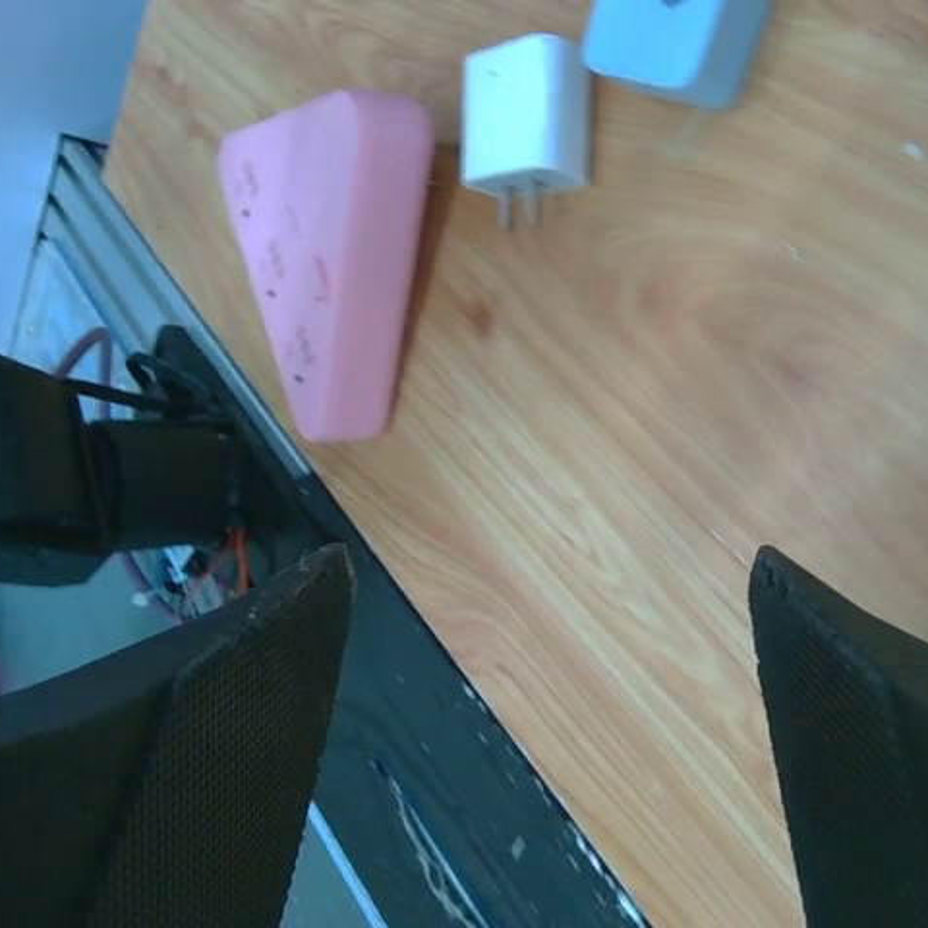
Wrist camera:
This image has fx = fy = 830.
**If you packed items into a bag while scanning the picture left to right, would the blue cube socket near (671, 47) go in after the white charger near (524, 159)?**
Yes.

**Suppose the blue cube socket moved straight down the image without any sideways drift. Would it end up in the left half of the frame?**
No.

